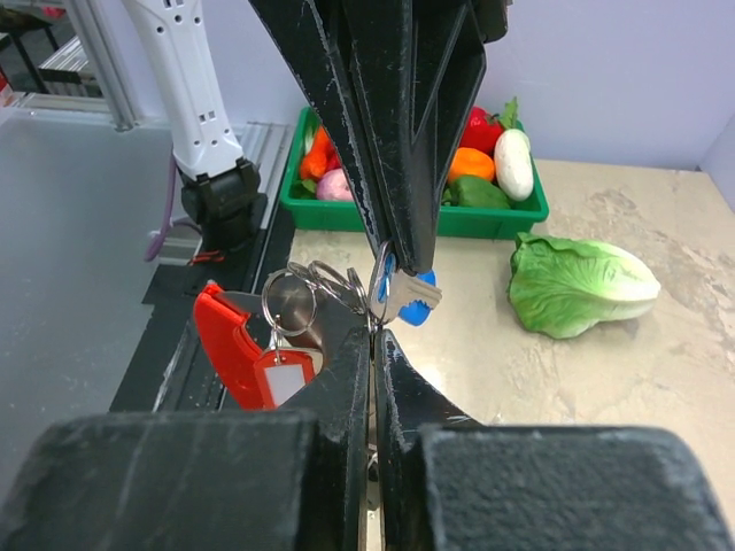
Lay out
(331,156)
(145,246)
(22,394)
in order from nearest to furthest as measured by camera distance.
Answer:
(22,394) < (145,246) < (331,156)

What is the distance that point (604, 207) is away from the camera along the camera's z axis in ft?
2.387

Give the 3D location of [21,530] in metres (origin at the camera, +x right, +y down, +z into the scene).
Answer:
(-0.023, 0.016, 0.029)

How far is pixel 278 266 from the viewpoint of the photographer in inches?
24.34

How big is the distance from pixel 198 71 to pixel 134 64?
40.1 cm

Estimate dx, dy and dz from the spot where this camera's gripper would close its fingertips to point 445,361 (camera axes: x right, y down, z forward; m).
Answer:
(0.083, 0.076, 0.389)

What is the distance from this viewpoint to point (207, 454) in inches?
1.26

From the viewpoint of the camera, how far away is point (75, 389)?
1.593ft

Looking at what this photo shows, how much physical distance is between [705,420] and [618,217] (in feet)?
1.096

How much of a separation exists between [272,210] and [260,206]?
0.070ft

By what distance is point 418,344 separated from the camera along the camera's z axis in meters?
0.551

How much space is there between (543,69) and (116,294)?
0.703 metres

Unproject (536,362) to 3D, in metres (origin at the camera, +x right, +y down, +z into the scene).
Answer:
(0.193, 0.096, 0.543)

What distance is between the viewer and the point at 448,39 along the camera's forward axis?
0.433 ft

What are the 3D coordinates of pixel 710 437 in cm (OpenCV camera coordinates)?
(36.9, 17.2, 49.4)

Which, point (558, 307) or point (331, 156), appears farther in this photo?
point (331, 156)

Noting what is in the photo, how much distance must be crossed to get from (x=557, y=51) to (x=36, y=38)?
5.892 ft

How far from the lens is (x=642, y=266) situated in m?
0.540

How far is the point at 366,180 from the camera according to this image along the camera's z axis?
0.419ft

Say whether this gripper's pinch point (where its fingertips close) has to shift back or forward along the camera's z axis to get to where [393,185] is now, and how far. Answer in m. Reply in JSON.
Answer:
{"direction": "back", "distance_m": 0.025}

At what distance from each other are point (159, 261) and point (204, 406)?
22.6cm

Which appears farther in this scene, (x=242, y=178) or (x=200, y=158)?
(x=242, y=178)

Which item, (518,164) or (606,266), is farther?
(518,164)

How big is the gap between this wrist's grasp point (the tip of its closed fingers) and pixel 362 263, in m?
0.480

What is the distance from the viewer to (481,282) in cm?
61.6

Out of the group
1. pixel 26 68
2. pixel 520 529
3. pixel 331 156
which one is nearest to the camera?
pixel 520 529

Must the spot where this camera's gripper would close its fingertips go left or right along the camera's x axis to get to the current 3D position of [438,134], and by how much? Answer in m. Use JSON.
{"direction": "right", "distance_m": 0.022}
